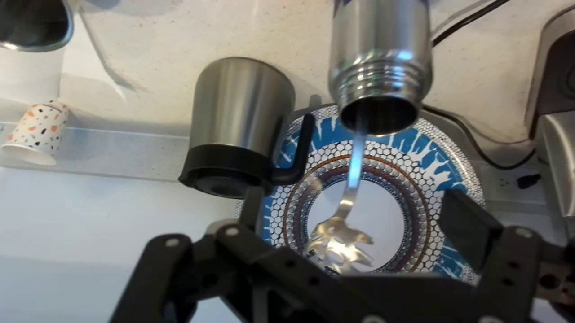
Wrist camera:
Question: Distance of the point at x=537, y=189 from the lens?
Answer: 26.4 inches

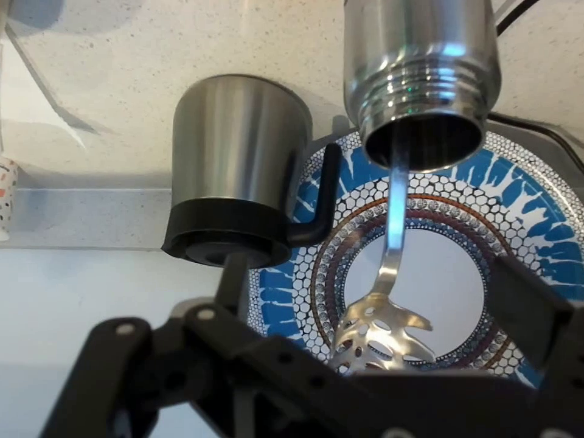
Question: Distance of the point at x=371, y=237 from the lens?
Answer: 22.2 inches

